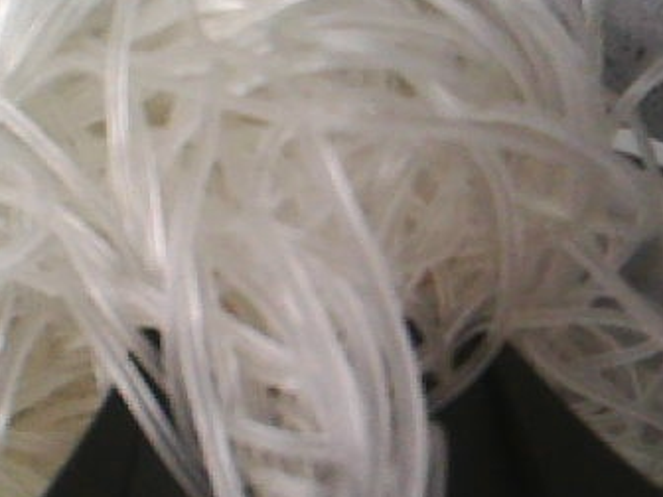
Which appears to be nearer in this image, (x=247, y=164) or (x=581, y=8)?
(x=247, y=164)

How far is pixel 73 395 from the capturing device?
11.9 cm

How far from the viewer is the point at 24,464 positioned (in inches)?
4.67

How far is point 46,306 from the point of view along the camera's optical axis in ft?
0.372

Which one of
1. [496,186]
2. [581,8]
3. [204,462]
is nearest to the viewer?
[204,462]

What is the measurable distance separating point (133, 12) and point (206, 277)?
0.109 ft

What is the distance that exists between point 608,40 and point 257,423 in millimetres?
129

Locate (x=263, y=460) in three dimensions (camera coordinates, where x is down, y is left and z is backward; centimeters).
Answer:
(1.9, 0.6, -9.1)

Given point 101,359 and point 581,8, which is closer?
point 101,359

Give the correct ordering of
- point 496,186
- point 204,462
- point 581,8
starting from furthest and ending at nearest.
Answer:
point 581,8, point 496,186, point 204,462

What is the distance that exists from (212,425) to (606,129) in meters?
0.062

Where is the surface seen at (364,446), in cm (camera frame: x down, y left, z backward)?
(1.8, -0.3, -9.0)

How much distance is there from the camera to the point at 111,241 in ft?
0.340

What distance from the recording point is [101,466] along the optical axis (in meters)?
0.085

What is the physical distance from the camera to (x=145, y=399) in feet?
0.304

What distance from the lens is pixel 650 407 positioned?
13.7 cm

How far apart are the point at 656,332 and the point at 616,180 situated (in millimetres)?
21

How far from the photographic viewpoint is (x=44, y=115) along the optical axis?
0.363ft

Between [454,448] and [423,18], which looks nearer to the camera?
[454,448]

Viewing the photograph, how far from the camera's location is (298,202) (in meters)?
0.102

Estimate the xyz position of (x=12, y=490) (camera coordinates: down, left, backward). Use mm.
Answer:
(28, 38, -119)
